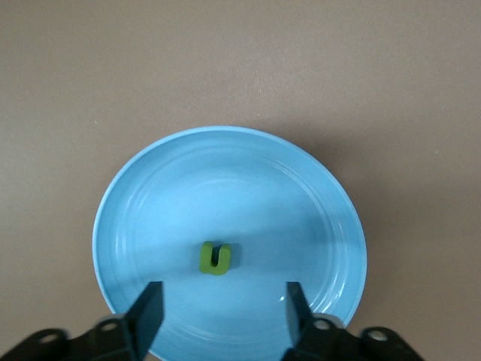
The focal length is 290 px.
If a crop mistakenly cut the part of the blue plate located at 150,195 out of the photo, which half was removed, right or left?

Left.

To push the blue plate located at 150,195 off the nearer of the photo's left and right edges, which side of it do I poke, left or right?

Right.

